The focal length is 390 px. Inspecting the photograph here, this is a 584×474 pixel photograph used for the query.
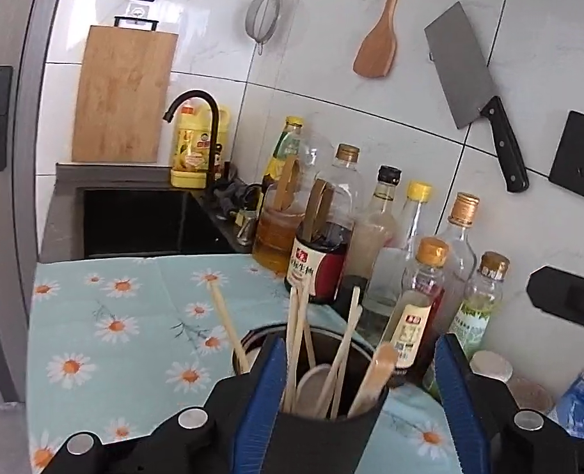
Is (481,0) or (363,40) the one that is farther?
(363,40)

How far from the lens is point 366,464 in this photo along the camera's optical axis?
35.2cm

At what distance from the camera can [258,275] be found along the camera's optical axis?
70.0cm

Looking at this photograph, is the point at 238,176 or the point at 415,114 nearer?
the point at 415,114

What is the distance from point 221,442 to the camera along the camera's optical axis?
7.6 centimetres

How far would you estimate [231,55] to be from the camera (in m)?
1.05

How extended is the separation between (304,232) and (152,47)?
70.1cm

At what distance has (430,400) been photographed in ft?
1.47

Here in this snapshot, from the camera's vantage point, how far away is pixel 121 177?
1.02m

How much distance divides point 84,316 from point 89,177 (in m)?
0.62

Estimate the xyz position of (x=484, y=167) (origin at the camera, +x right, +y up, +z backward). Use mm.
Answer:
(244, 92, -458)

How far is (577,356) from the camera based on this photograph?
0.35 metres

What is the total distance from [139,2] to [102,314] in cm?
80.9

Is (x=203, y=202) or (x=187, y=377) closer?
(x=187, y=377)

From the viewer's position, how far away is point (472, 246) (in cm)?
47.7

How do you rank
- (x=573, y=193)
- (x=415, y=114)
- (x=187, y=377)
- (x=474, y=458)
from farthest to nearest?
(x=415, y=114)
(x=187, y=377)
(x=573, y=193)
(x=474, y=458)

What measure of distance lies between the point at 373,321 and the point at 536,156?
0.32 metres

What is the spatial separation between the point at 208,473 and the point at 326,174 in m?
0.56

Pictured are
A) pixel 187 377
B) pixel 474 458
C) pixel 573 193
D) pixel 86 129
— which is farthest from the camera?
pixel 86 129

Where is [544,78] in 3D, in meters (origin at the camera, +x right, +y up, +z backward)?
(0.291, 0.196, -0.373)

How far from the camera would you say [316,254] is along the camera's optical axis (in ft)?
2.01

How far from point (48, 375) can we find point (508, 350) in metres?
0.56

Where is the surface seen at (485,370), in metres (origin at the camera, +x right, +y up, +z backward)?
(0.210, -0.150, -0.382)
